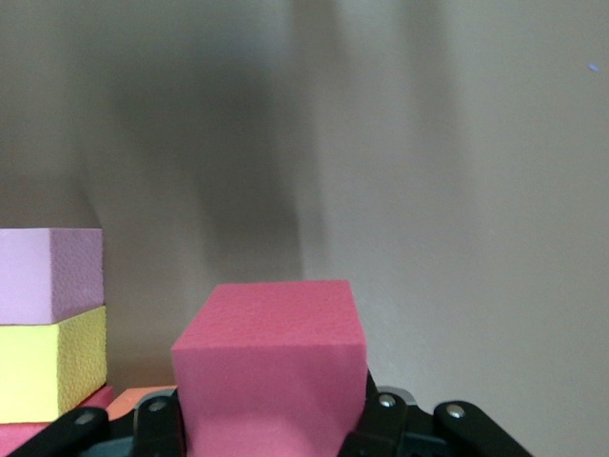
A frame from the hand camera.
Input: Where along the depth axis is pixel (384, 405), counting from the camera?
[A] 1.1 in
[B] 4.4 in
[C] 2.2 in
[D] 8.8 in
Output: B
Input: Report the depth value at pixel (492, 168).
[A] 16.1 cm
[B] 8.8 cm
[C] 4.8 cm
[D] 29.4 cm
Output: D
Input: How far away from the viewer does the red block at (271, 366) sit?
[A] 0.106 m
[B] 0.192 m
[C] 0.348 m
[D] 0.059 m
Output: A
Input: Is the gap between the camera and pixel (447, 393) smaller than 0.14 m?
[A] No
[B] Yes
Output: A
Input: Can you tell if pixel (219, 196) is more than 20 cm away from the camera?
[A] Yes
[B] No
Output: A
